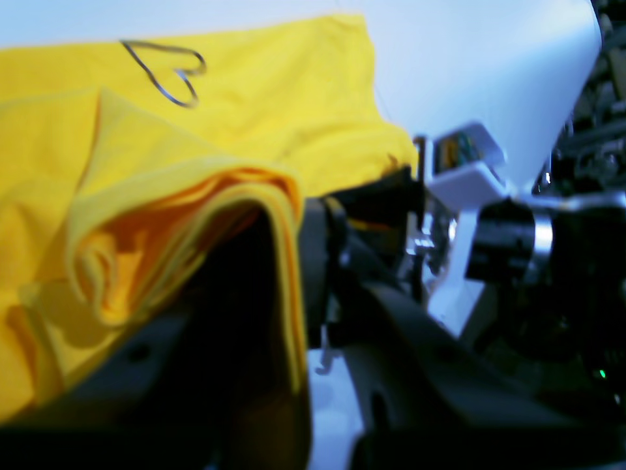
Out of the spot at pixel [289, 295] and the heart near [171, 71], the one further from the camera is the heart near [171, 71].
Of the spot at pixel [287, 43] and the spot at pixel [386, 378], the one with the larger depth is the spot at pixel [287, 43].
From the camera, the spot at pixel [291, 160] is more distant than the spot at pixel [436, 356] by 201 mm.
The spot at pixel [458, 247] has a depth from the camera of 202 mm.
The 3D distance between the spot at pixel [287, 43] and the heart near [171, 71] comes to 107 mm.
